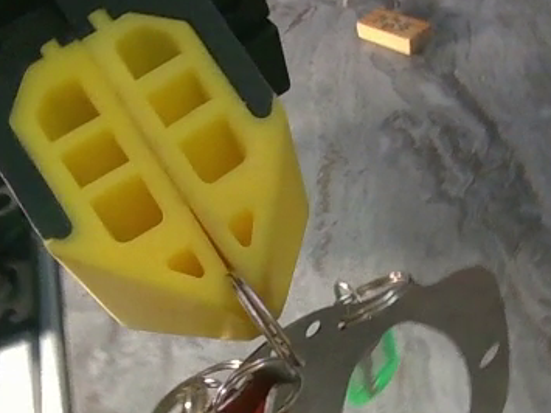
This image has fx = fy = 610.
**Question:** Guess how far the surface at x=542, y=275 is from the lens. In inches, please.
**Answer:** 13.5 inches

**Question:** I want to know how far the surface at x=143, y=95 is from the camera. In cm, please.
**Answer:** 11.7 centimeters

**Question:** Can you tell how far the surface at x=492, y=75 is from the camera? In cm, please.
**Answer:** 47.7 centimeters

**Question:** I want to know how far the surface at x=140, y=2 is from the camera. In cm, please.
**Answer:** 12.4 centimeters

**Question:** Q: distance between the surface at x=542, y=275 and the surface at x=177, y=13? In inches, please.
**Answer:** 11.4 inches

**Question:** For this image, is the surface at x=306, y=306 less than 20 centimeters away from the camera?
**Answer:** nope

